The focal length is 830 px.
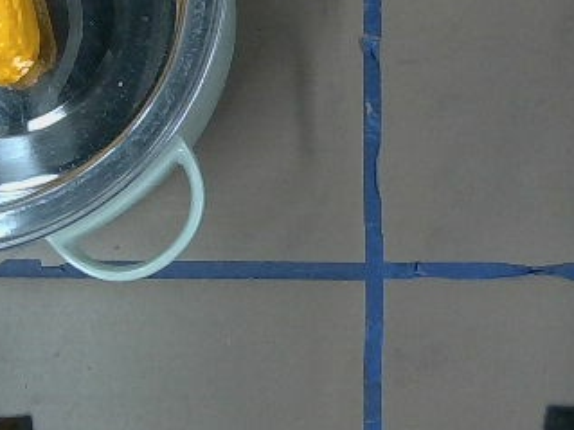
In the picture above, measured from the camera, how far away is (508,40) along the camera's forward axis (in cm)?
47.8

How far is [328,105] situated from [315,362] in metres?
0.15

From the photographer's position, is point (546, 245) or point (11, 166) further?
point (546, 245)

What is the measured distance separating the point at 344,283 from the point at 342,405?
0.07 meters

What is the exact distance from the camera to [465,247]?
19.12 inches

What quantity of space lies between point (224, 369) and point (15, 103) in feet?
0.62

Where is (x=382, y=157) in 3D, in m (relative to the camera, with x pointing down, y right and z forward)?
(-0.033, 0.054, 0.479)

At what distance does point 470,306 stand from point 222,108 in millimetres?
180

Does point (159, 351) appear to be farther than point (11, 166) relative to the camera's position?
Yes

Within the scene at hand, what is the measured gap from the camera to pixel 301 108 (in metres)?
0.47

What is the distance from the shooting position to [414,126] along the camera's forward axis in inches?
18.85

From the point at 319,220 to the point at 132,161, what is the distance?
0.16 metres

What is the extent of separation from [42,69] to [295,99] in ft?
0.47

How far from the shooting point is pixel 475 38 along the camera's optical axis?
477 millimetres

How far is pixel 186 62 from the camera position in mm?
339

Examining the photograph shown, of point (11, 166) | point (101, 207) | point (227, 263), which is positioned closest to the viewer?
point (101, 207)

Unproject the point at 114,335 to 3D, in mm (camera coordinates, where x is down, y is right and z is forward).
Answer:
(68, -98, 476)

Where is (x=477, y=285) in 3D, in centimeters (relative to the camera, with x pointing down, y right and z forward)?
(3.9, 10.8, 48.8)

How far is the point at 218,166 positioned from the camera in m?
0.47

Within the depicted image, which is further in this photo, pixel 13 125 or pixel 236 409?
pixel 236 409

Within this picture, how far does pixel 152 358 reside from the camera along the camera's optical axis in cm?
47.8

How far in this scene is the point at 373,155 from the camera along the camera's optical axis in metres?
0.48

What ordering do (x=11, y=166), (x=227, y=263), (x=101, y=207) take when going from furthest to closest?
(x=227, y=263), (x=11, y=166), (x=101, y=207)
